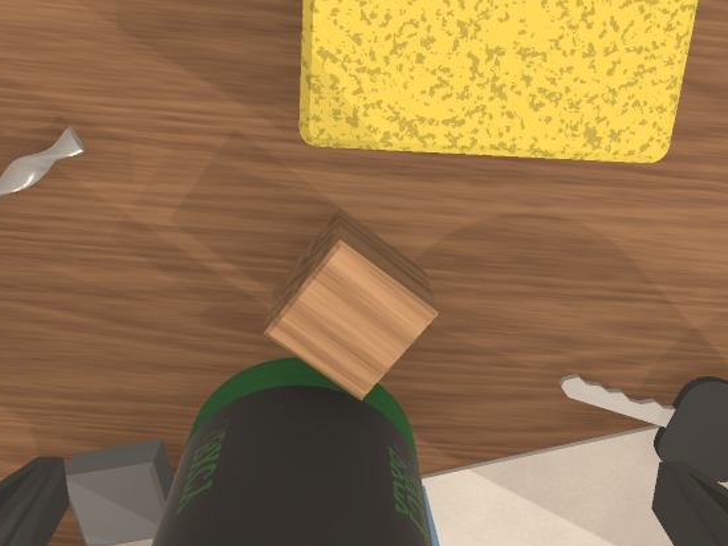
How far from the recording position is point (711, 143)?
17.9 centimetres

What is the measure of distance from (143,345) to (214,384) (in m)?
0.02

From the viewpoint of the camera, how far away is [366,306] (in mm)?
161

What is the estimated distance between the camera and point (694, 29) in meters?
0.17

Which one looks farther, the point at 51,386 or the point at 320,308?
the point at 51,386

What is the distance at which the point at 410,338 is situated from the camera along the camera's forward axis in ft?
0.54

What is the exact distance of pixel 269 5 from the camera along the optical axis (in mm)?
166

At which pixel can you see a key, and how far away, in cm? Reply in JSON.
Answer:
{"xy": [695, 422], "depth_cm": 20.0}

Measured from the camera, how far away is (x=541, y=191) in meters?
0.18

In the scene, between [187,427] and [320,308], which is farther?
[187,427]

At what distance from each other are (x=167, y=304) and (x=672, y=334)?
128mm

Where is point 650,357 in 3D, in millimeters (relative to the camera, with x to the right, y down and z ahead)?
(74, 22, 198)

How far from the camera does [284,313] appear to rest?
0.530 feet

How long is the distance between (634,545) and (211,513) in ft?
0.44

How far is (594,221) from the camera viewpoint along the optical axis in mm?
185

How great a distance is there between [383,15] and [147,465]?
123 mm

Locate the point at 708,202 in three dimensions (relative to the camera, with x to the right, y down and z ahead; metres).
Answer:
(0.083, -0.017, 0.184)

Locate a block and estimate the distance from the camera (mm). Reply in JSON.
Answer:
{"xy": [120, 492], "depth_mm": 192}

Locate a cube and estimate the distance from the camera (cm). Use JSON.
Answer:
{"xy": [350, 305], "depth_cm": 16.1}

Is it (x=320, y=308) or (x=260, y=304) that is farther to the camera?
(x=260, y=304)
